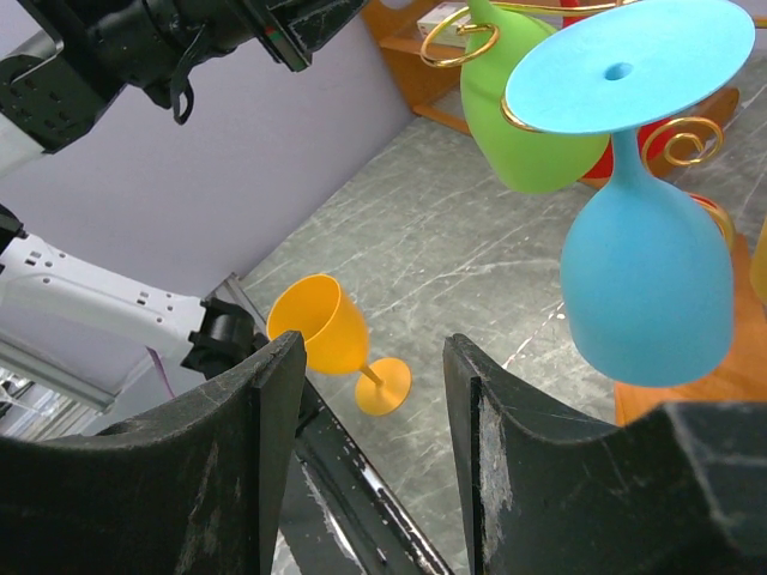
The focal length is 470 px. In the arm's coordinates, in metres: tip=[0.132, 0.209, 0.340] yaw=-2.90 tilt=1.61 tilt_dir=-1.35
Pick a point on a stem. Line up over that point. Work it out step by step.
Stem: at (379, 382)
Going straight down, the gripper lands at: (582, 555)
Error right in the image ≈ -0.180 m
Error up in the image ≈ 0.196 m
Image right, in the arm's axes = (cos(yaw), sin(yaw)) = (cos(-2.90), sin(-2.90)) = (-0.971, -0.239)
Image up, in the arm's axes = (-sin(yaw), cos(yaw)) = (0.239, -0.971)
Move = error right × image right + error up × image up = -0.180 × (-0.971, -0.239) + 0.196 × (0.239, -0.971) = (0.222, -0.147) m
Target = tip + move = (0.132, 0.209) + (0.222, -0.147) = (0.354, 0.062) m
Length of the move = √(0.222² + (-0.147)²) = 0.266 m
Lined up already (within 0.02 m)? 0.266 ≥ 0.02, so no
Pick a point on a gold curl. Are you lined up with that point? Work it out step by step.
Gold curl: at (494, 29)
Going straight down, the gripper lands at: (582, 555)
Error right in the image ≈ 0.063 m (as if seen from straight overhead; perspective puts the point's pixel left of the landing spot)
Error up in the image ≈ 0.172 m
Image right, in the arm's axes = (cos(yaw), sin(yaw)) = (cos(-2.90), sin(-2.90)) = (-0.971, -0.239)
Image up, in the arm's axes = (-sin(yaw), cos(yaw)) = (0.239, -0.971)
Move = error right × image right + error up × image up = 0.063 × (-0.971, -0.239) + 0.172 × (0.239, -0.971) = (-0.020, -0.182) m
Target = tip + move = (0.132, 0.209) + (-0.020, -0.182) = (0.112, 0.027) m
Length of the move = √((-0.020)² + (-0.182)²) = 0.183 m
Lined up (within 0.02 m)? 0.183 ≥ 0.02, so no
